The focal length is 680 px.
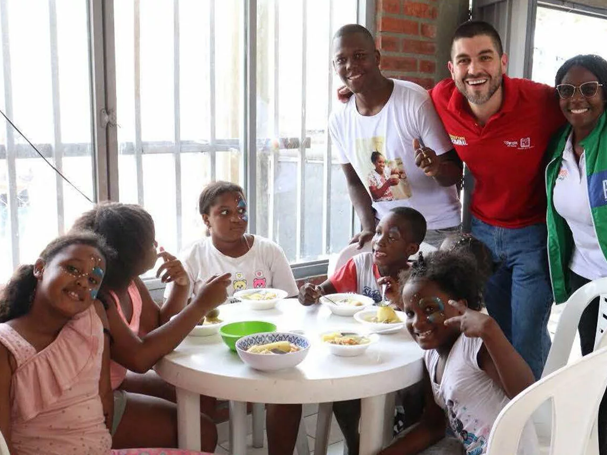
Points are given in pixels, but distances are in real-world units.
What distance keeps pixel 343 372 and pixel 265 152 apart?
1.71 m

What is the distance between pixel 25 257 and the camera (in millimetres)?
2578

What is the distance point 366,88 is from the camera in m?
2.60

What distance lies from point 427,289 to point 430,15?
207 centimetres

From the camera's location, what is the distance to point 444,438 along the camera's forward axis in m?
1.82

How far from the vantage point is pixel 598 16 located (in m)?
4.44

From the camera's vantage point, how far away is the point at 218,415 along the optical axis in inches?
116

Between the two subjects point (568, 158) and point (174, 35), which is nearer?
point (568, 158)

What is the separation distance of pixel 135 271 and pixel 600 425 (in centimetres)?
162

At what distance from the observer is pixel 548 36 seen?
16.1ft

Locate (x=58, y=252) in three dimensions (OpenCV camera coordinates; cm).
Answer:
(-56, 6, 158)

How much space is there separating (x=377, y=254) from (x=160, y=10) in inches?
51.9

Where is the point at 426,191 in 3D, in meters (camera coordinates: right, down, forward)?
(0.48, -0.14, 2.64)

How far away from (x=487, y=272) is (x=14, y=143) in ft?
5.74

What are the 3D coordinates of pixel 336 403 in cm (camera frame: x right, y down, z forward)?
(11, 60, 233)

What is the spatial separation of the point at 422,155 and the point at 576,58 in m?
0.58

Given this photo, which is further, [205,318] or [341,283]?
[341,283]

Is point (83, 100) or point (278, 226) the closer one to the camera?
point (83, 100)

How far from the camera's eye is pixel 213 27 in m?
2.90

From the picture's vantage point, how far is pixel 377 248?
7.63 feet

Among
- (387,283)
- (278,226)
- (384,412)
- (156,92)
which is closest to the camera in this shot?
(384,412)

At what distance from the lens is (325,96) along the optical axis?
3346mm

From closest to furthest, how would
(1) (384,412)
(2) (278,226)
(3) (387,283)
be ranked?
1. (1) (384,412)
2. (3) (387,283)
3. (2) (278,226)
